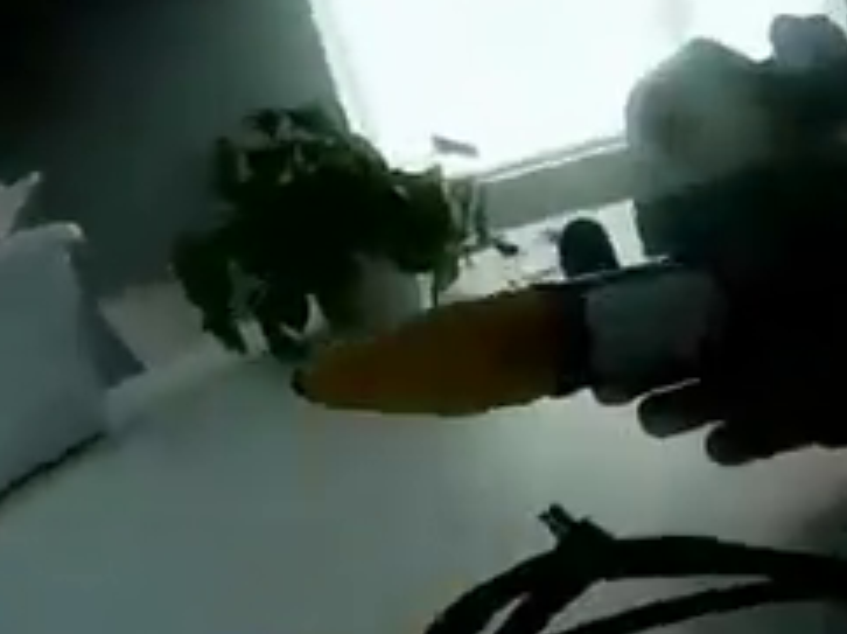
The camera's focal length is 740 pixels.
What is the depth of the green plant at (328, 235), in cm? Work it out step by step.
Actual size ≈ 28.5 cm
Opposite edges: (271, 348), (373, 149)
Size in the image = √((373 − 271)² + (348 − 149)²) = 224 px
Distance = focal length × actual size / size in the image = 740 × 28.5 / 224 = 94.2 cm
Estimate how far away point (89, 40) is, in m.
2.789
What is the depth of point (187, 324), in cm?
144.3
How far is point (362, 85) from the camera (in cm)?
253.0
